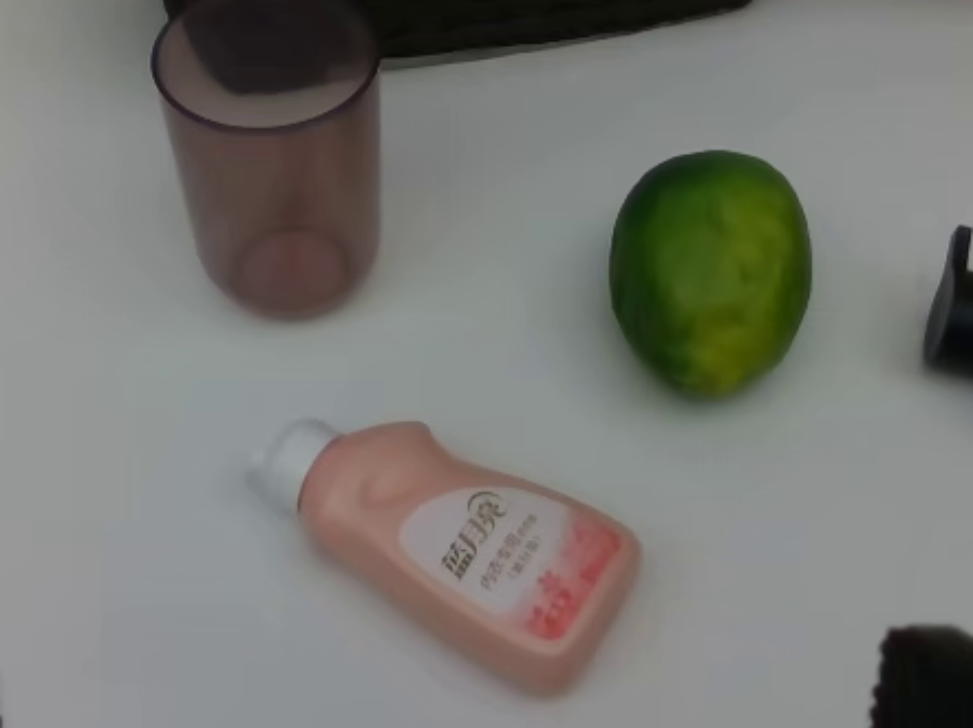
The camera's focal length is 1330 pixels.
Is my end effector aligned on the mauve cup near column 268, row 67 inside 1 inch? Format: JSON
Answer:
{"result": false}
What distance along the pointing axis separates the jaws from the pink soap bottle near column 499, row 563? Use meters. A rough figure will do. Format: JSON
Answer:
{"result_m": 0.22}
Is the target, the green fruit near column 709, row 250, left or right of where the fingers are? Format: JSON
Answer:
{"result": "right"}
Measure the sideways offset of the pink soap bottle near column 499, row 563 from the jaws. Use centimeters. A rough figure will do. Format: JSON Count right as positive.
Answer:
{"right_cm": 3}
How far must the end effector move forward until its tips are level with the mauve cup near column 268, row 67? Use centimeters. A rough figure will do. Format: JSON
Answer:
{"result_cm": 33}
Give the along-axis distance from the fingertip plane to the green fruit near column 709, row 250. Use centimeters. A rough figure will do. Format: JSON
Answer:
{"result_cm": 29}
